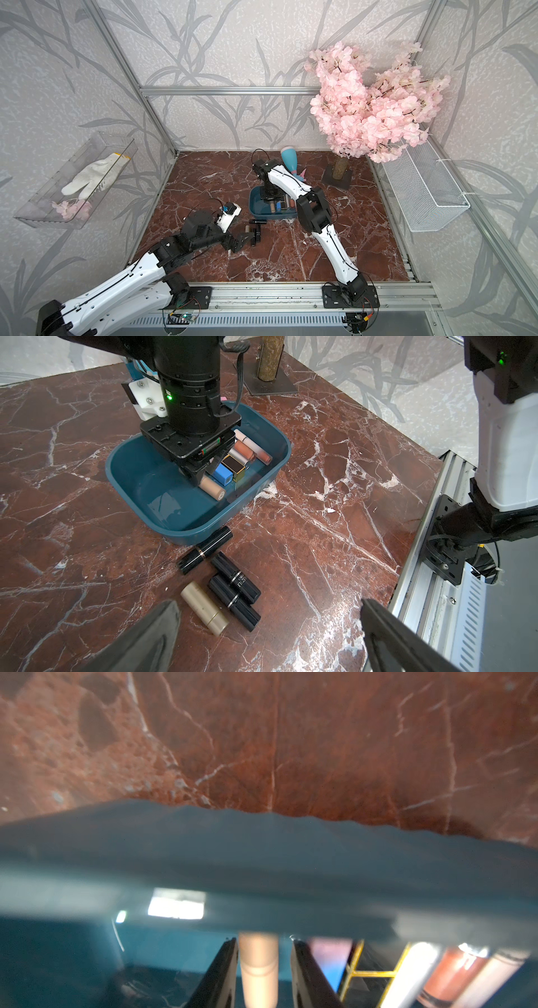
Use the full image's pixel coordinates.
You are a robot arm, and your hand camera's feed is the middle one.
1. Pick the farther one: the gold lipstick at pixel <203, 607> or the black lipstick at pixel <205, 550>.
The black lipstick.
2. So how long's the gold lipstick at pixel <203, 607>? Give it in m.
~0.064 m.
